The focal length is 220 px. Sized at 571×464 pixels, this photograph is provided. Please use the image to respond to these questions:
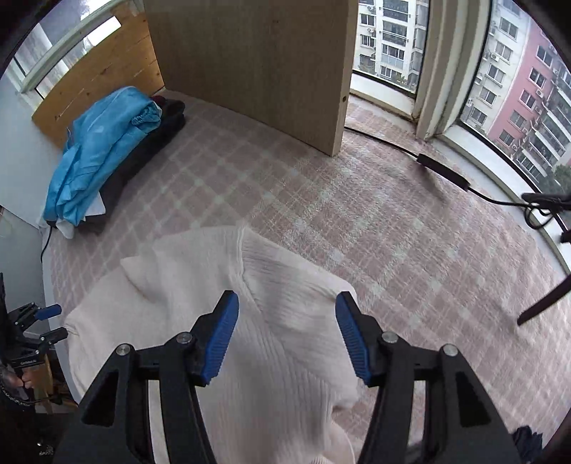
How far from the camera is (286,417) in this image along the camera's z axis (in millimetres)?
140

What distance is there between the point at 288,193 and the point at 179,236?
0.441ft

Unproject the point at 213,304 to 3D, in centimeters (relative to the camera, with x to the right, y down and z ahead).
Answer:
(-7.0, 6.4, 19.4)

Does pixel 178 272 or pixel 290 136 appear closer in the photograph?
pixel 178 272

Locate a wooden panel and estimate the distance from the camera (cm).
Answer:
[257,60], 19.5 cm

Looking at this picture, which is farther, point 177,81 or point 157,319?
point 177,81

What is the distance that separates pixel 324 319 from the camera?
0.171 meters

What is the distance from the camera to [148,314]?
8.03 inches

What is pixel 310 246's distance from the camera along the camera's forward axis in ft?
0.666

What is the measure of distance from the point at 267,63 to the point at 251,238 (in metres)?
0.200

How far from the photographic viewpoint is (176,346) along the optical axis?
0.071 m

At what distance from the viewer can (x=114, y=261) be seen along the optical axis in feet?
0.798

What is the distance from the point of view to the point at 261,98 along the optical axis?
243 mm

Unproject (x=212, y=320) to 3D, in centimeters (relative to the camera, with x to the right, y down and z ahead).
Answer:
(-3.5, 3.9, 9.3)

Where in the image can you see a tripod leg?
(542, 303)

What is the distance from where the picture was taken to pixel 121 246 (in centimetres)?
25.1

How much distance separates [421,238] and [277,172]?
0.169 m

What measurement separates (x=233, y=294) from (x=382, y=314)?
12.7 cm

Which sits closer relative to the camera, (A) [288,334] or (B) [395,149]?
(A) [288,334]
